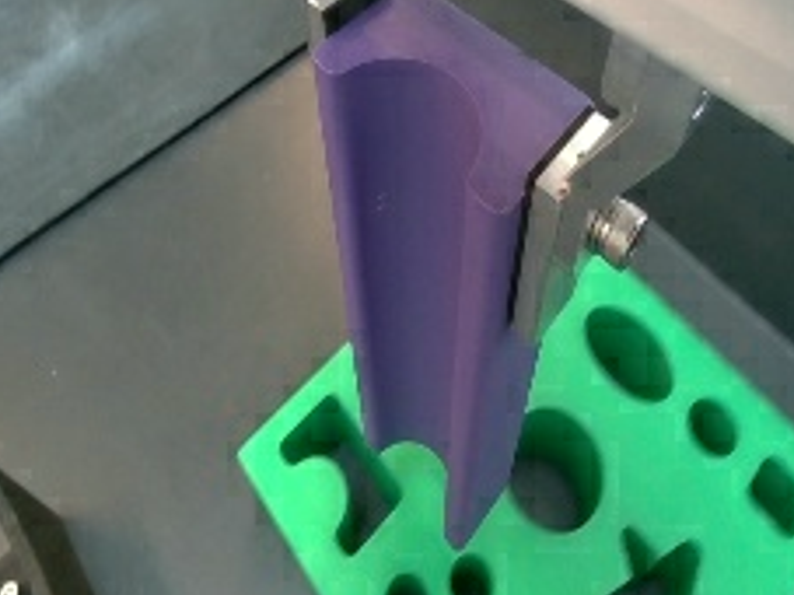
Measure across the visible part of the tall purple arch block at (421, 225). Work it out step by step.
Actual span ≈ 13.4 cm
Opposite edges: (376, 445), (465, 17)
Span in pixels = √((465 - 376)² + (445 - 17)²) = 437 px
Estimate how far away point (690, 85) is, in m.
0.086
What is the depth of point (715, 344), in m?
0.373
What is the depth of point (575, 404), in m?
0.300
